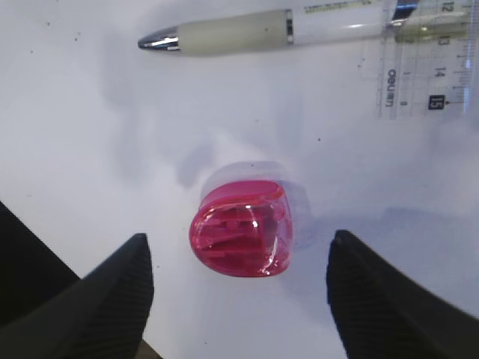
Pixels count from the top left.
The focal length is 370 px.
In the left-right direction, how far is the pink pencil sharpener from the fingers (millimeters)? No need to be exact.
About 3 mm to the right.
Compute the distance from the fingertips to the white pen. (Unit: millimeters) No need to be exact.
72 mm from the fingertips.
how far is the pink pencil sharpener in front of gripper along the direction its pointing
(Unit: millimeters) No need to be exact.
The pink pencil sharpener: 20 mm.
